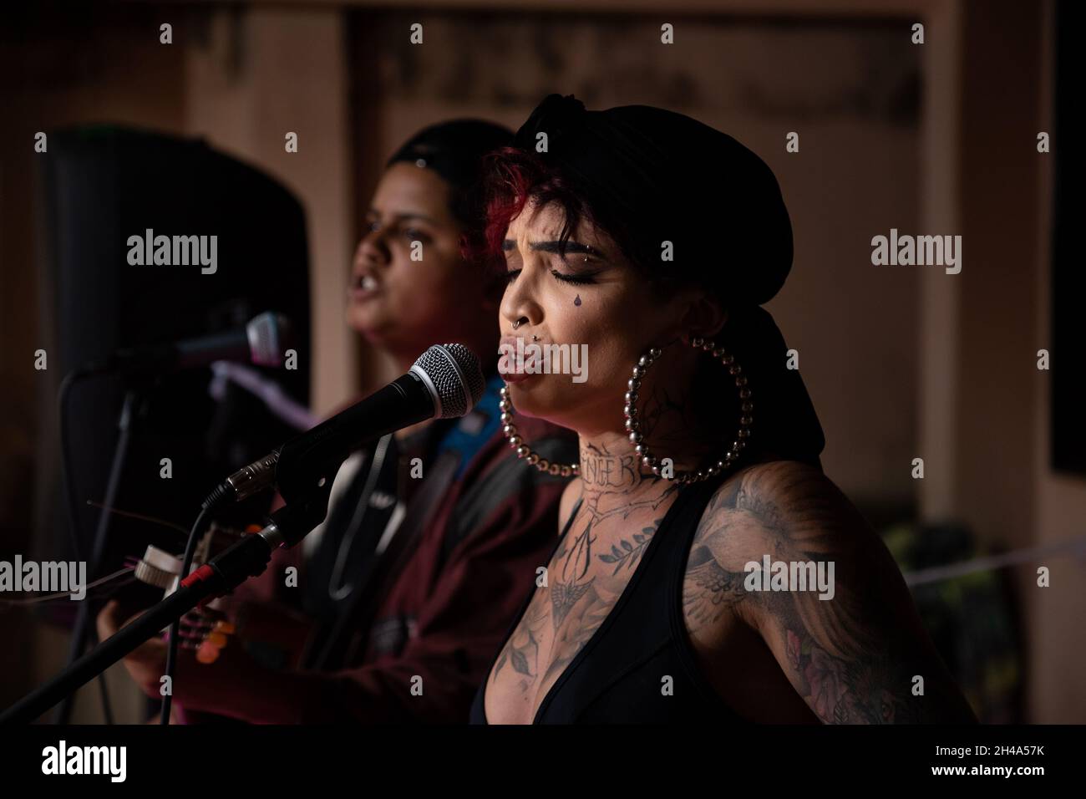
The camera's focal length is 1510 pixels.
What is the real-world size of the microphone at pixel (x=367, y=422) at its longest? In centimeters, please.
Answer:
close to 20.8cm
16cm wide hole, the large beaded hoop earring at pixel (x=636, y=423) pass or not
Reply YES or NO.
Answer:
YES.
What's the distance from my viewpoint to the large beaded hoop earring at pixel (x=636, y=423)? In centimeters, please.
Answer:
Looks like 114.8cm.
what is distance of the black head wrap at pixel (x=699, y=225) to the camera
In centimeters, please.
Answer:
Somewhere near 111.4cm.
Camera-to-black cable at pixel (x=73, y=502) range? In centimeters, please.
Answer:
Somewhere near 159.1cm.
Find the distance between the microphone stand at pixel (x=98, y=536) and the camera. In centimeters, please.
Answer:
Approximately 149.2cm.
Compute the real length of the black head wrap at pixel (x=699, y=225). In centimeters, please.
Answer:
That's around 32.1cm.
